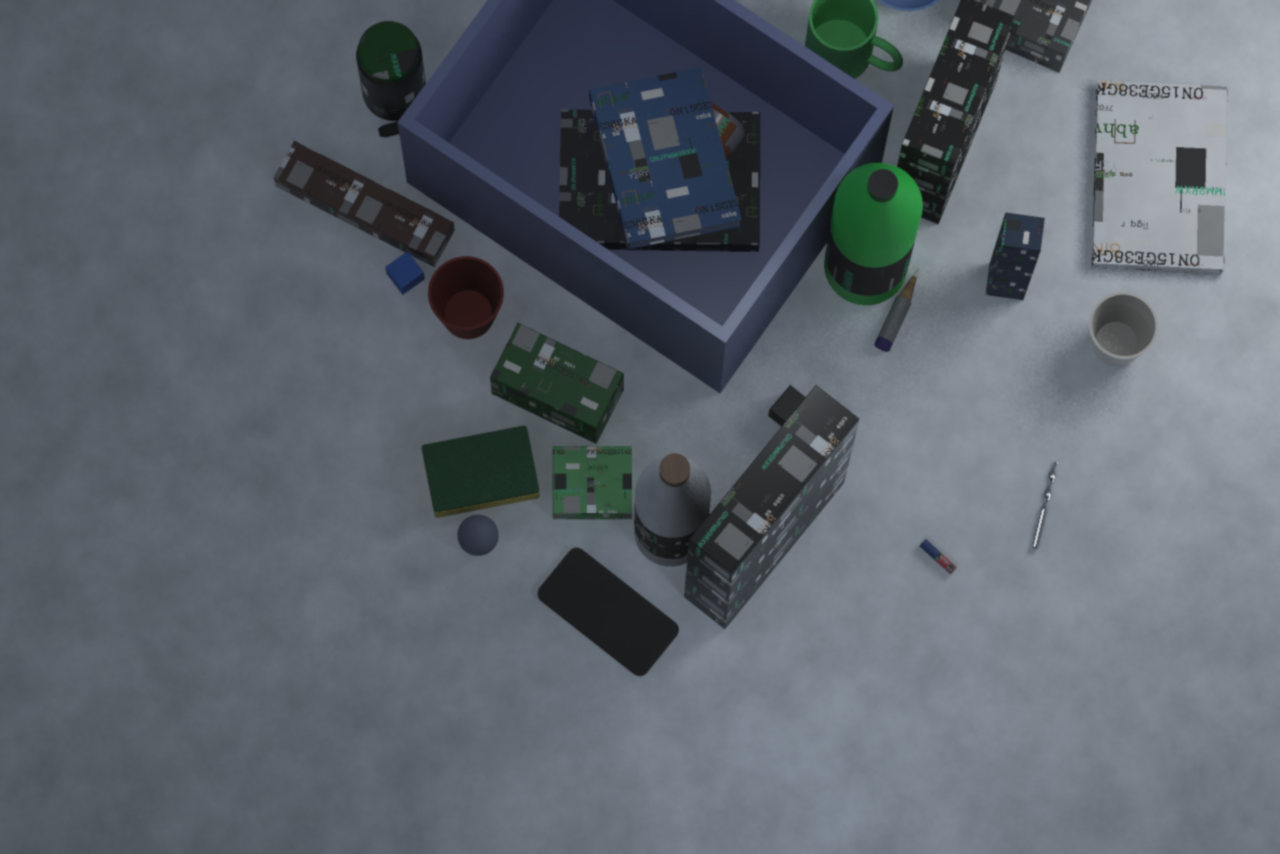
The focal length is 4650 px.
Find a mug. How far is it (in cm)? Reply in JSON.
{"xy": [848, 36], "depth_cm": 492.1}
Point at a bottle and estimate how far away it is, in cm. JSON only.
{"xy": [670, 508], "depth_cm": 458.5}
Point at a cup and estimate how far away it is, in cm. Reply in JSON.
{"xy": [466, 296], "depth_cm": 485.5}
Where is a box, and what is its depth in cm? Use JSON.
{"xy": [769, 507], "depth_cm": 450.6}
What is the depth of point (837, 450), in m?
4.55
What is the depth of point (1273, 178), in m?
4.89
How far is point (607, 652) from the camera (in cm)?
476.9
